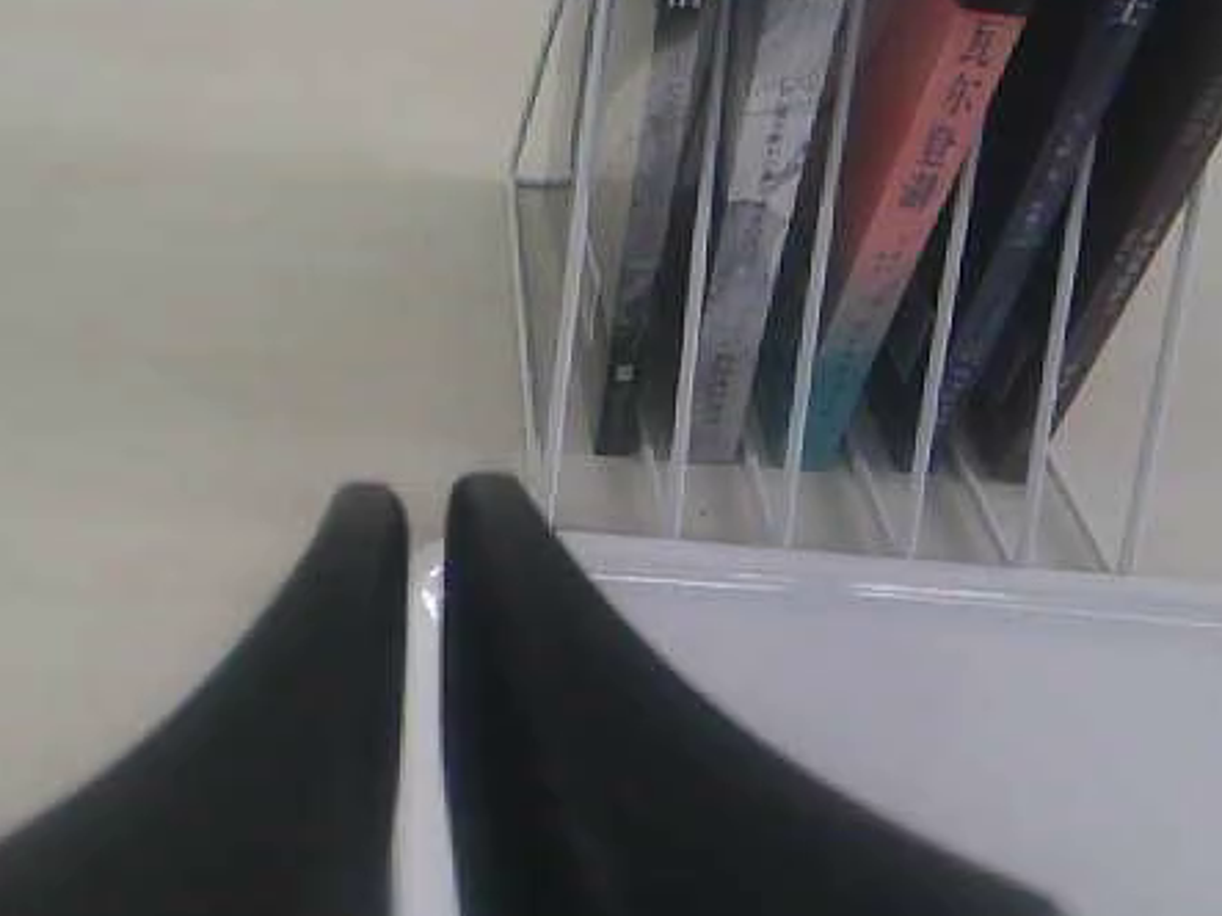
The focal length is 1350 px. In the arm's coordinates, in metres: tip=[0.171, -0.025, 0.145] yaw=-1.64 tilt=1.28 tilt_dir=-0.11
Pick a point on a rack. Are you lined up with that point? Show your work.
Rack: pixel (881, 506)
Going straight down, the gripper lands: below the picture
Offset right in the picture ≈ 0.147 m
Offset up in the picture ≈ 0.190 m
Picture right, in the arm's axes = (cos(yaw), sin(yaw)) = (cos(-1.64), sin(-1.64)) = (-0.069, -0.998)
Picture up, in the arm's axes = (-sin(yaw), cos(yaw)) = (0.998, -0.069)
Move = offset right × picture right + offset up × picture up = 0.147 × (-0.069, -0.998) + 0.190 × (0.998, -0.069) = (0.179, -0.160) m
Goal = tip + move = (0.171, -0.025) + (0.179, -0.160) = (0.350, -0.185) m
Length of the move = √(0.179² + (-0.160)²) = 0.240 m
Lined up (within 0.02 m)? 0.240 ≥ 0.02, so no
